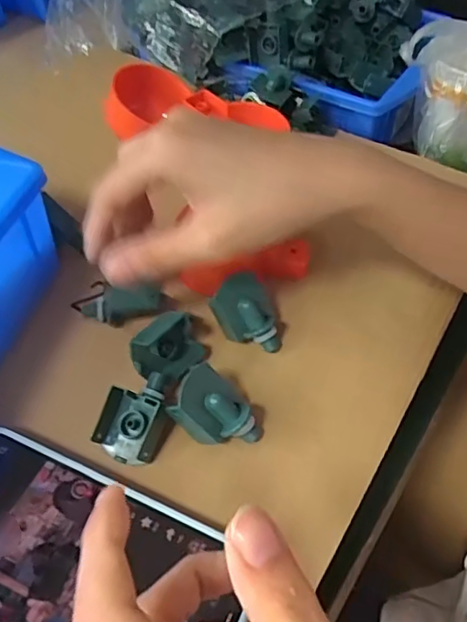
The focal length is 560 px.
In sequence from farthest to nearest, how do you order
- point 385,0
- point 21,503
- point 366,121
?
point 385,0 → point 366,121 → point 21,503

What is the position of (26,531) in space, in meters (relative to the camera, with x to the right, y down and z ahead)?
(-0.088, 0.093, 0.240)

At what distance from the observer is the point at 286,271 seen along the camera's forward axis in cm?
34.1

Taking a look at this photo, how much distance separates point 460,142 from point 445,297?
17.3 centimetres

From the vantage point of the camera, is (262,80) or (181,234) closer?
(181,234)

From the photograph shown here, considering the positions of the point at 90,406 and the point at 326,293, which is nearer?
the point at 90,406

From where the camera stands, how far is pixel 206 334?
0.321 metres

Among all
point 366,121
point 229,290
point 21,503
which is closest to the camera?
point 21,503

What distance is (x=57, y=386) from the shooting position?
0.990 ft

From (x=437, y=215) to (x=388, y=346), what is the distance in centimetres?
8.3

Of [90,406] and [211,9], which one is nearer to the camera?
[90,406]

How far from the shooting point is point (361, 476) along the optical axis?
10.54 inches

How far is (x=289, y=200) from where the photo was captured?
0.249 m

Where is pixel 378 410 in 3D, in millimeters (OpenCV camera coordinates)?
(76, 52, 291)

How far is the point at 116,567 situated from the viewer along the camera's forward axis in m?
0.143

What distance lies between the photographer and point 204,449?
0.274m

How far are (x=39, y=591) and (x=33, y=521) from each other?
0.029 meters

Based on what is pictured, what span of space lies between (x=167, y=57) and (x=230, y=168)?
0.821ft

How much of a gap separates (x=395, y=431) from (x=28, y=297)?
210 mm

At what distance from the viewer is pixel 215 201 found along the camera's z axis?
0.808 ft

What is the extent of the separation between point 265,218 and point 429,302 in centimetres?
13.2

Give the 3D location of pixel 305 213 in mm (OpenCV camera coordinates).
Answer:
(32, -44, 253)

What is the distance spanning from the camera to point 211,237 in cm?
25.3
